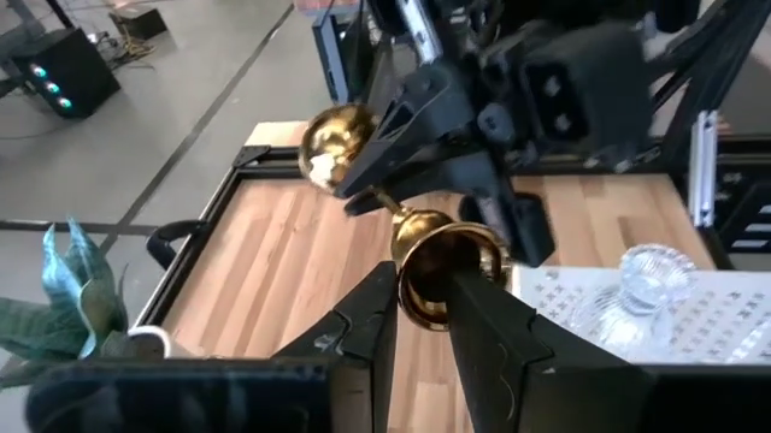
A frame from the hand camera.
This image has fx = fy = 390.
Q: whats the distance to the brass holder located at <440, 245> from the gripper fingers
Measure in inches.
A: About 0.5 in straight-line.
